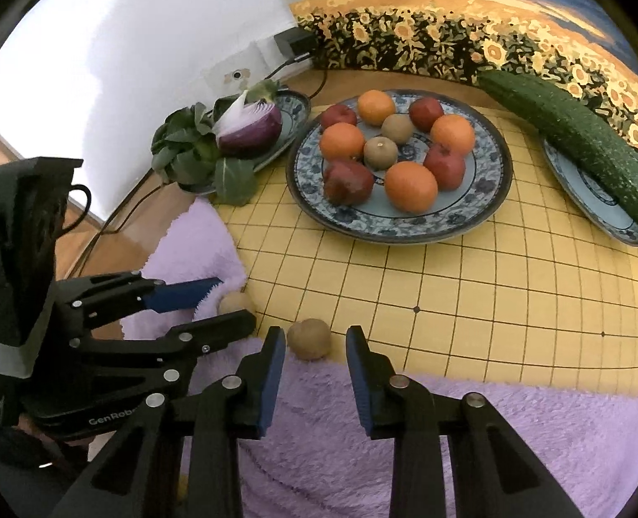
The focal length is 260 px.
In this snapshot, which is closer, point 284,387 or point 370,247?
point 284,387

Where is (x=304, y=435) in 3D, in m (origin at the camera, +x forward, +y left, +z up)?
(0.113, 0.007, -0.094)

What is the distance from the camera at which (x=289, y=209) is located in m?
0.203

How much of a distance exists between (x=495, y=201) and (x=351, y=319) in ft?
0.388

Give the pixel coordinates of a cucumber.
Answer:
(566,129)

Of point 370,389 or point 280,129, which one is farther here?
point 280,129

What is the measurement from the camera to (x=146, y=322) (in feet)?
0.615

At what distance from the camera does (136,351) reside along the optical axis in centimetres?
9.0

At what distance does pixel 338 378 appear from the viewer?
5.00 inches

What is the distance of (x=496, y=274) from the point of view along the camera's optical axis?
129mm

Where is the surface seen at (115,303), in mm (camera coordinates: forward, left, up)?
(124, 131, -28)

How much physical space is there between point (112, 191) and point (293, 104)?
1.198 feet

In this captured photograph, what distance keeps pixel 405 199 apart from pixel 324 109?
186 millimetres

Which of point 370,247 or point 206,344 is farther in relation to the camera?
point 370,247

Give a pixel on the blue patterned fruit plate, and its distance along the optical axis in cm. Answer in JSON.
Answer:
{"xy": [491, 204], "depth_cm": 13.1}

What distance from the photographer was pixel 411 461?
4.5cm

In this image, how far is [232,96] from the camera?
24.8 cm

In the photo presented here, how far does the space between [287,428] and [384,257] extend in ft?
0.386

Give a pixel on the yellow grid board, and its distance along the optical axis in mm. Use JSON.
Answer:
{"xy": [482, 288], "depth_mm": 129}

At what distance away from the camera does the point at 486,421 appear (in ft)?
0.174
